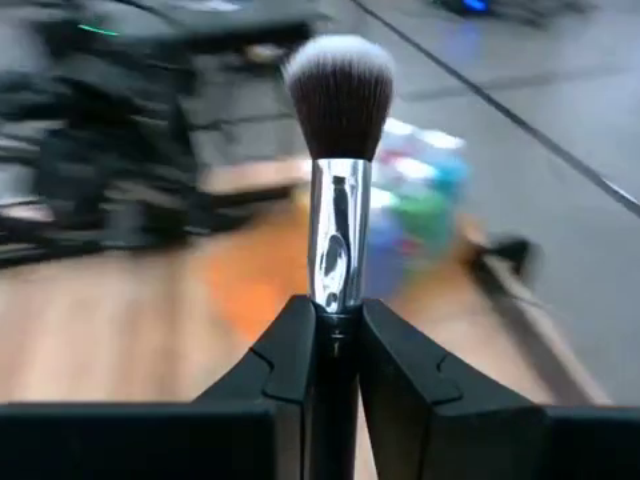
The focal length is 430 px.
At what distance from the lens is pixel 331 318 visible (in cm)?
9.6

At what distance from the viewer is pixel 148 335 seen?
0.469m

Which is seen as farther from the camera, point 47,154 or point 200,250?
point 200,250

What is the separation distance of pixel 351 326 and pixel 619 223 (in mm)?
2431

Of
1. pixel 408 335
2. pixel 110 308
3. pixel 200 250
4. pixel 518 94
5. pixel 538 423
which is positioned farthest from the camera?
pixel 518 94

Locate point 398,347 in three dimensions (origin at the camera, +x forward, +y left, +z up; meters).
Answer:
(0.077, -0.014, -0.019)

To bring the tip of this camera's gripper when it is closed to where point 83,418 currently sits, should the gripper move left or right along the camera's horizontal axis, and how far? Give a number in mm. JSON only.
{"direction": "left", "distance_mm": 24}

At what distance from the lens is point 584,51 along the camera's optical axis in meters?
3.948

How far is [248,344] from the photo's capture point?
1.489 ft

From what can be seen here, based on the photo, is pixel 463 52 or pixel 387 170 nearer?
pixel 387 170

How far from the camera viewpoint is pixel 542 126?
2.918 m

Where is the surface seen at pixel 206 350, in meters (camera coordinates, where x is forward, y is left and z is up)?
(0.450, 0.121, -0.116)

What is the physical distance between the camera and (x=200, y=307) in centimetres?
49.9

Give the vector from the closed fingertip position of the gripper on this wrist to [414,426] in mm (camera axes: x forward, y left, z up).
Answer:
(-45, -9, -8)

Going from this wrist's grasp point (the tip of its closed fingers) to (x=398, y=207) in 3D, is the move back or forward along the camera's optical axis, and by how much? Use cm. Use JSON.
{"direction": "forward", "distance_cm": 28.3}

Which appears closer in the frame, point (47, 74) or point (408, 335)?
point (408, 335)

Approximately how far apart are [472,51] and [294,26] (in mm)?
3699

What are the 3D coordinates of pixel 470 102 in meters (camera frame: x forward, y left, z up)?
(3.311, -1.121, 1.035)

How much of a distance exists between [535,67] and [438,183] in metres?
4.000

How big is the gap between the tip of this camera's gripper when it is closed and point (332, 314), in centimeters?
1.4

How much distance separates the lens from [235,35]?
3.360ft

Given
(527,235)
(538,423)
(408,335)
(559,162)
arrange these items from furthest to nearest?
(559,162)
(527,235)
(408,335)
(538,423)

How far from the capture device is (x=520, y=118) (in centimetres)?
302.2

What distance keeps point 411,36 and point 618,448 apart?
519.7 centimetres

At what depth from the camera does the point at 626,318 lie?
5.373 ft

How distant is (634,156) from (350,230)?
3064 millimetres

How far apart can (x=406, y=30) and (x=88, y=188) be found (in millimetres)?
5204
